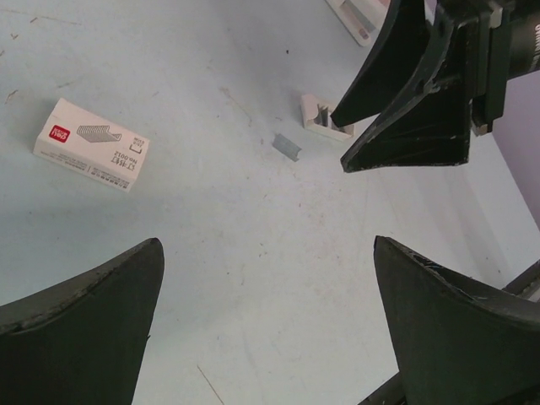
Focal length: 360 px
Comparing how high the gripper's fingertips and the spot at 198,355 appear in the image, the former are higher.
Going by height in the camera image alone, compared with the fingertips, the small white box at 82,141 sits higher.
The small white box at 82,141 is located 12.8 cm from the end effector's fingertips.
